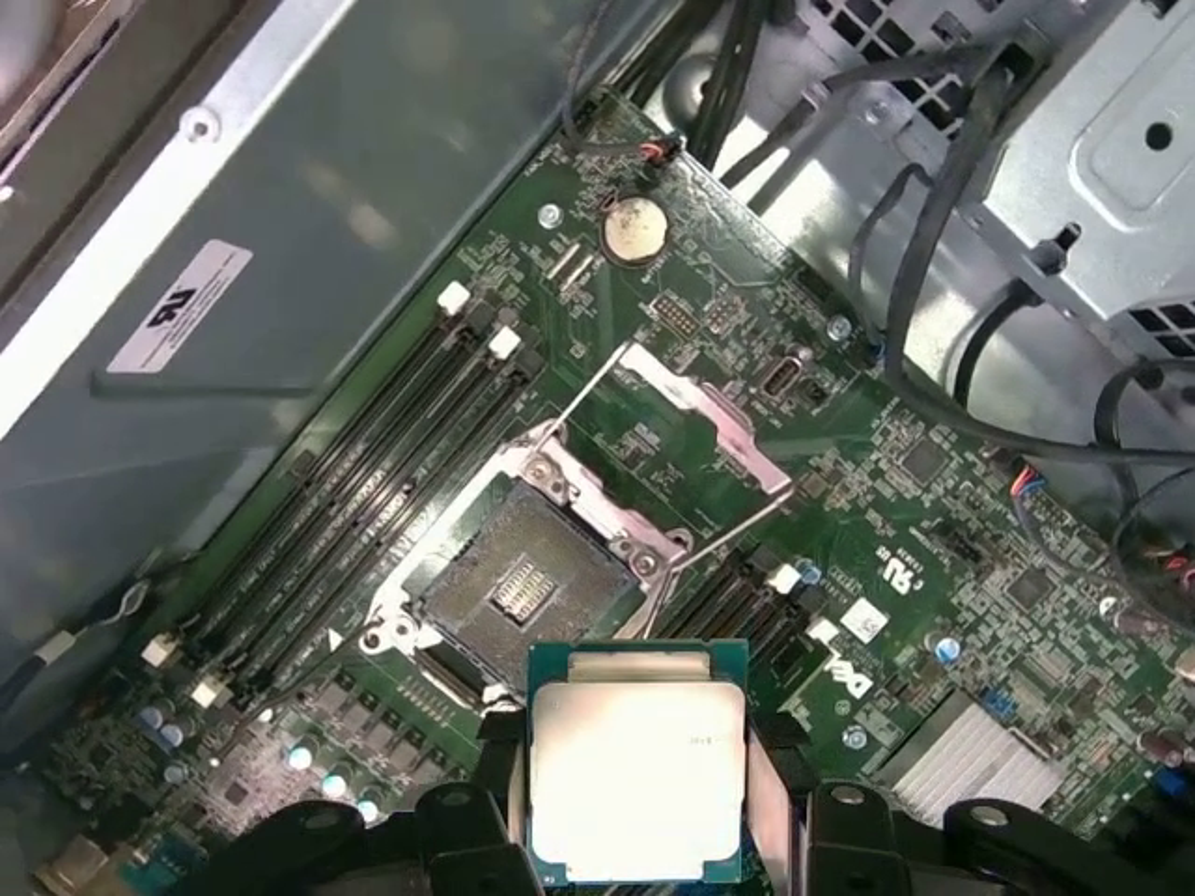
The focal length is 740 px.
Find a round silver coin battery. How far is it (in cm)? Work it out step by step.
Position in the image: (637, 228)
Edge pixels: (627, 265), (641, 196)
Span in pixels = sqrt((641 - 627)^2 + (265 - 196)^2) = 70 px
Physical span: about 2.2 cm
Distance = focal length * physical span / span in pixels = 740 * 2.2 / 70 = 23.3 cm
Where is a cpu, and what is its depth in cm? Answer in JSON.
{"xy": [637, 777], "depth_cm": 14.4}
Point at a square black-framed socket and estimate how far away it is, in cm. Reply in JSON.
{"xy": [523, 600], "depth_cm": 25.1}
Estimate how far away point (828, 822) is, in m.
0.099
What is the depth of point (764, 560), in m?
0.234
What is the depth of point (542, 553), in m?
0.248
